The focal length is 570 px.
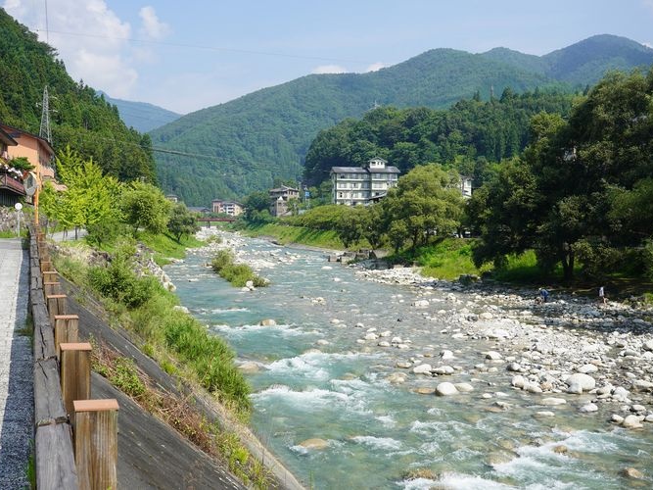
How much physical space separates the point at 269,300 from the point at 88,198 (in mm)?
17580

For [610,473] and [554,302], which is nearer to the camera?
[610,473]

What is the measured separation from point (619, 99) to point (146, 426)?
3552 centimetres

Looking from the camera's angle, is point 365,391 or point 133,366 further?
point 365,391

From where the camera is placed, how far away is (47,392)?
4.08m

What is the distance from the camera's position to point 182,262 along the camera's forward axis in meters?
63.1

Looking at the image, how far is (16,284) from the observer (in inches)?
624

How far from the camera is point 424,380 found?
60.4 feet

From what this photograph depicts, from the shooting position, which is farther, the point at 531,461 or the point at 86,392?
the point at 531,461

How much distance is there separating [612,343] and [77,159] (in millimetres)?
53441

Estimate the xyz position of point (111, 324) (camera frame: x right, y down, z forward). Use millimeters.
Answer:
(-5309, 1968, 13944)

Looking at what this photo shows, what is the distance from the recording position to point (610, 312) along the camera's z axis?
29523 mm

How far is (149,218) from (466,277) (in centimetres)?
2917

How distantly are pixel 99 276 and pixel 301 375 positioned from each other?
7211 millimetres

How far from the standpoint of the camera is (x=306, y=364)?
20095 mm

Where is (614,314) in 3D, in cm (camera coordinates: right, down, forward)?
(1482, 355, 2904)

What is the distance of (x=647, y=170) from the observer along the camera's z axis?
3019 cm

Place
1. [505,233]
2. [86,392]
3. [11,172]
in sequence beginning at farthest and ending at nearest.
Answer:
[11,172], [505,233], [86,392]

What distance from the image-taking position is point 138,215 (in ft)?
173

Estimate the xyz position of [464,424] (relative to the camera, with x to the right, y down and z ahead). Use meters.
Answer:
(3.53, 4.60, 14.45)

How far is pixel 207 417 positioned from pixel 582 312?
2564 cm

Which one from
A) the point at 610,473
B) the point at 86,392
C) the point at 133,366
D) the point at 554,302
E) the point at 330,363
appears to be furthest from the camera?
the point at 554,302

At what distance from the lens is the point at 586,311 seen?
30.3 metres
